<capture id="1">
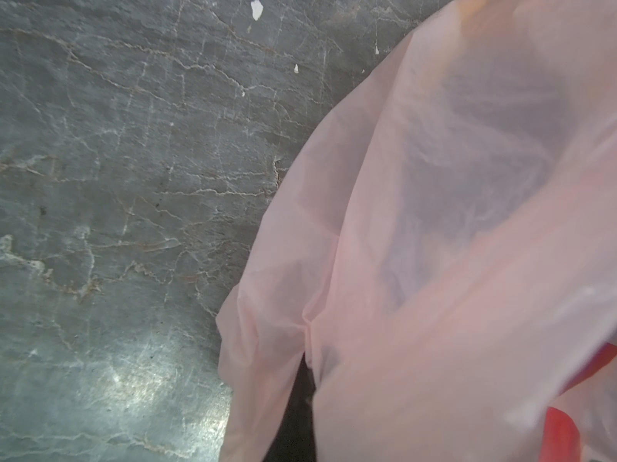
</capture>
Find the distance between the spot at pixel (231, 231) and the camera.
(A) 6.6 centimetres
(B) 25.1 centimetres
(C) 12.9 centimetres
C
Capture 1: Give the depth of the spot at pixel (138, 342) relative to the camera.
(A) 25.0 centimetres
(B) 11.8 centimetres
B
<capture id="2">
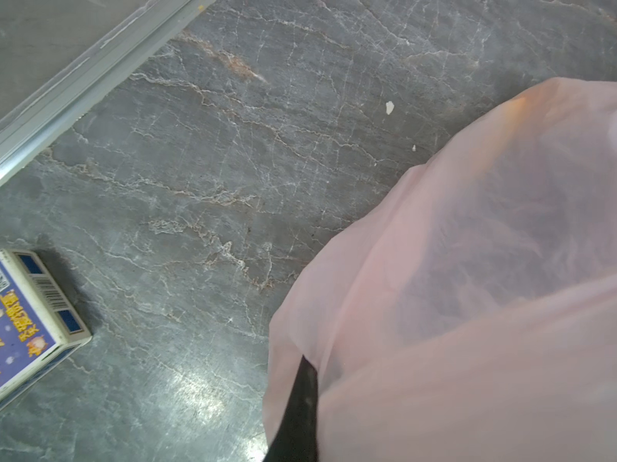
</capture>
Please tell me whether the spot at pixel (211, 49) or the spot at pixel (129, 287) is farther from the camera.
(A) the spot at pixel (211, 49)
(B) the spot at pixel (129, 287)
A
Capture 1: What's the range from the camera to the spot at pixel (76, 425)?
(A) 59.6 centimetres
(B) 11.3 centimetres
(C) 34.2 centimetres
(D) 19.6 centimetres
B
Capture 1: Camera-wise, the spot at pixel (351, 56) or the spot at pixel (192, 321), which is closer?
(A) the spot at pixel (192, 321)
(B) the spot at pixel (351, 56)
A
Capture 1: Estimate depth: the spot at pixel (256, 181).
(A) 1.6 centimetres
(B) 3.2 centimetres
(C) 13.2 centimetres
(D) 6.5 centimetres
C
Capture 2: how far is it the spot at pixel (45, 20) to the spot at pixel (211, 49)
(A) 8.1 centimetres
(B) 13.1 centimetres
B
